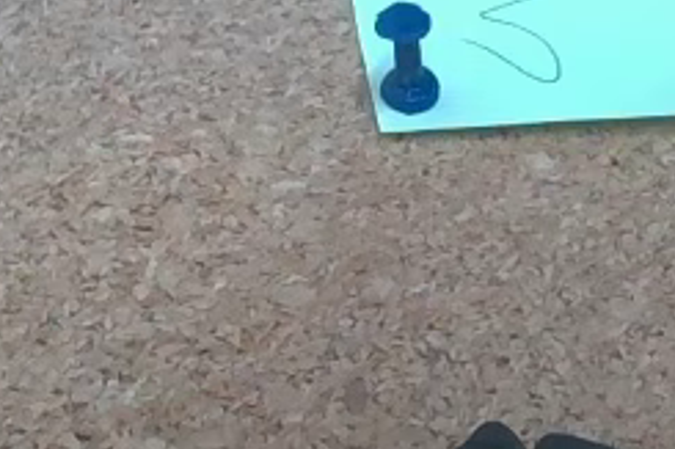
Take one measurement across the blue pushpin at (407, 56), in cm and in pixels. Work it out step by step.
Real size ≈ 1.4 cm
Edges: (403, 3), (412, 113)
Size in the image = √((412 − 403)² + (113 − 3)²) = 110 px
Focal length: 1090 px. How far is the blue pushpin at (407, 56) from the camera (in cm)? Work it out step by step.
Depth = focal length × real size ÷ size in the image = 1090 × 1.4 ÷ 110 = 13.9 cm
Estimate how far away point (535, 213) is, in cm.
13.0
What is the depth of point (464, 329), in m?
0.12
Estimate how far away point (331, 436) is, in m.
0.11
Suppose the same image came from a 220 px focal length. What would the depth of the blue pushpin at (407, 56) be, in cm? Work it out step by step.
Depth = focal length × real size ÷ size in the image = 220 × 1.4 ÷ 110 = 2.8 cm
